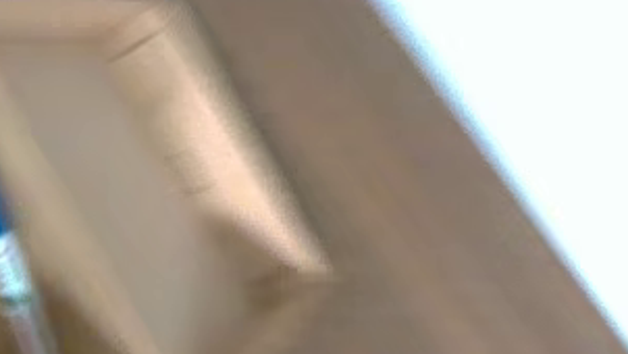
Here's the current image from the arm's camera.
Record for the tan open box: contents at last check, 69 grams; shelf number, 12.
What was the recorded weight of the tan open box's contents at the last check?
The recorded weight of the contents was 69 grams.
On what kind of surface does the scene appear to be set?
A brown, possibly wooden, surface
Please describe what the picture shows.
The picture is a blurred close view of an open tan box-like container on a brown surface, with a bright white area at the right and part of a blue and whitish object at the left edge.
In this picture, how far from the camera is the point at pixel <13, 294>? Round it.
~14 inches
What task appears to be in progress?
Unclear; possibly placing something in or taking something from a box
